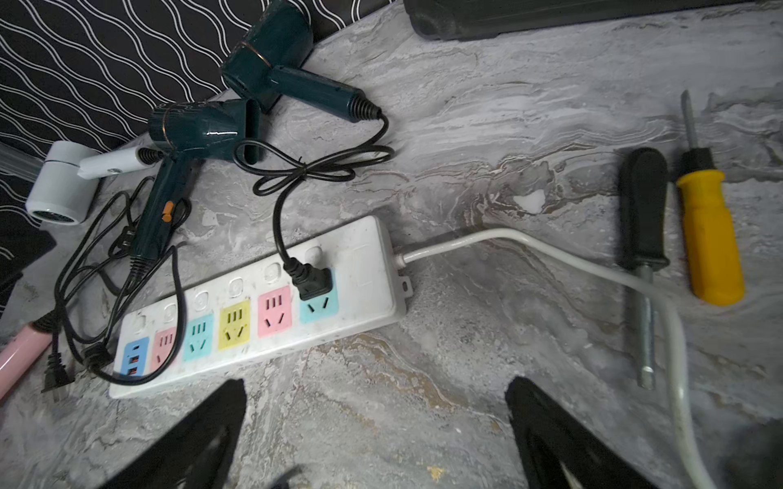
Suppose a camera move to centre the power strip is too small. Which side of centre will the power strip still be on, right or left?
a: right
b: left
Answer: b
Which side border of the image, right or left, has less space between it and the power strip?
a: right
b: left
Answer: b
